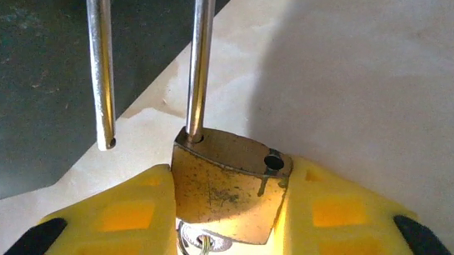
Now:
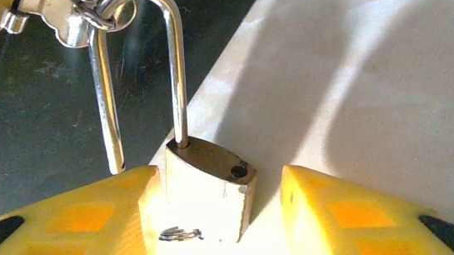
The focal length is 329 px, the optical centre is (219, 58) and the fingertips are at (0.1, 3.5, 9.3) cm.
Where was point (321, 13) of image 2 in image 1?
out of view
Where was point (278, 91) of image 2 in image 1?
[302, 57]
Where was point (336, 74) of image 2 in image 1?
[374, 40]
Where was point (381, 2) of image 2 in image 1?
out of view
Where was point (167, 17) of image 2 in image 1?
out of view
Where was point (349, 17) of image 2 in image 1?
out of view
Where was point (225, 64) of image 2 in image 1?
[233, 25]
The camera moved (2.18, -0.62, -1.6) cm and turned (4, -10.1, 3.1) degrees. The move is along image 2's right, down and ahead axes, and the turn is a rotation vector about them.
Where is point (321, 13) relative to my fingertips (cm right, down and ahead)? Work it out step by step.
Match in image 1: out of view, so can't triangulate
Estimated depth ≈ 10.0 cm
Right of the camera = (x - centre x) × depth / focal length = (321 - 219) × 10.0 / 329 = 3.1 cm
Down from the camera = (y - centre y) × depth / focal length = (13 - 58) × 10.0 / 329 = -1.4 cm
Offset = (right, down, depth) - fingertips = (3.1, -1.4, 10.0) - (0.1, 3.5, 9.3) = (3.0, -4.9, 0.7) cm
Between the fingers? no
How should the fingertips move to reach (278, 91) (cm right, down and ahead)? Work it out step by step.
Match in image 1: (302, 57)
Lens distortion: small
With the camera's turn undone = (302, 57) rotated by (-4, 10.1, -3.1) degrees = (368, 74)
Parallax in x = 368 - 278 = 90 px
Pixels from centre = 368 - 219 = 149 px
Depth = (focal length × move right - pixels from centre × move ahead) / parallax = (329 × 2.18 - 149 × (-1.6)) / 90 = (717.22 - (-238.4)) / 90 = 955.62 / 90 = 10.6 cm
Right of the camera = (x - centre x) × depth / focal length = (278 - 219) × 10.6 / 329 = 1.9 cm
Down from the camera = (y - centre y) × depth / focal length = (91 - 58) × 10.6 / 329 = 1.1 cm
Offset = (right, down, depth) - fingertips = (1.9, 1.1, 10.6) - (0.1, 3.5, 9.3) = (1.8, -2.4, 1.3) cm
Between the fingers? no
